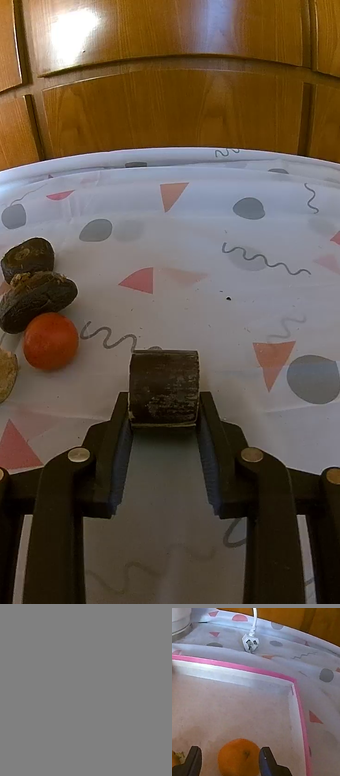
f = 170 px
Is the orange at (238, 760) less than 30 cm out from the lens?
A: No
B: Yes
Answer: B: Yes
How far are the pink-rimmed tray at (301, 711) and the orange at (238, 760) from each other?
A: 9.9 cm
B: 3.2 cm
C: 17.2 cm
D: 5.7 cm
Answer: A: 9.9 cm
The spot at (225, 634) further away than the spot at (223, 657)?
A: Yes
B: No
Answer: A: Yes
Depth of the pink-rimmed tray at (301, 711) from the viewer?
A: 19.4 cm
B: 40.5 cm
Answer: A: 19.4 cm
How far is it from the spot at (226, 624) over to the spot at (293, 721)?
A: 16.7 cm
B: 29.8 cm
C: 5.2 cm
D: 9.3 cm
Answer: B: 29.8 cm
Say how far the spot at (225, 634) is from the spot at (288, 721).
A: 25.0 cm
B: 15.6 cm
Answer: A: 25.0 cm
